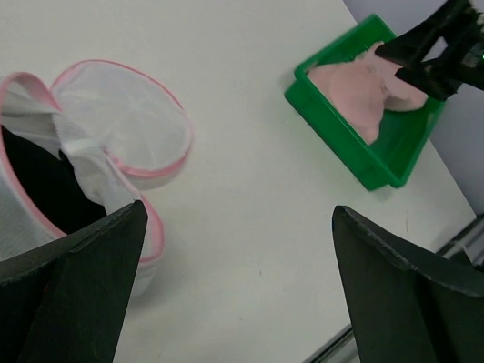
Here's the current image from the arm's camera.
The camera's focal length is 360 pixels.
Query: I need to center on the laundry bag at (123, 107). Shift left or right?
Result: left
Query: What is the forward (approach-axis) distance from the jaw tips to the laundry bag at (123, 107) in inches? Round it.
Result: 9
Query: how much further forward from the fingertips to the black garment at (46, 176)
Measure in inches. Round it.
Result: 4
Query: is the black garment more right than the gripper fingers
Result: No
